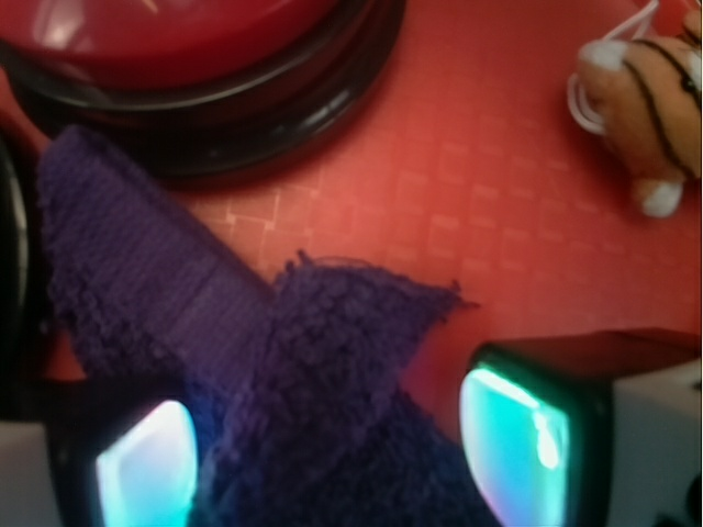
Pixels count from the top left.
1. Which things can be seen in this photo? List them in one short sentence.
There is a shiny red dome on a black base, a dark fuzzy cloth, a small striped plush toy, and two gripper fingers with glowing tips on a red surface.
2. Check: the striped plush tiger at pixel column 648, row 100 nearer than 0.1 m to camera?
yes
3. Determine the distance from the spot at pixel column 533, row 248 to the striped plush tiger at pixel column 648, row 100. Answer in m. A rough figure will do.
0.04 m
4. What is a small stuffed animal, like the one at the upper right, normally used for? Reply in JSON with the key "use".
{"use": "playing with or decoration"}
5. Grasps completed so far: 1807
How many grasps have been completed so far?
1807 grasps
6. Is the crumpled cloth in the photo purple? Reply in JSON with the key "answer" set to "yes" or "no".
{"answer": "yes"}
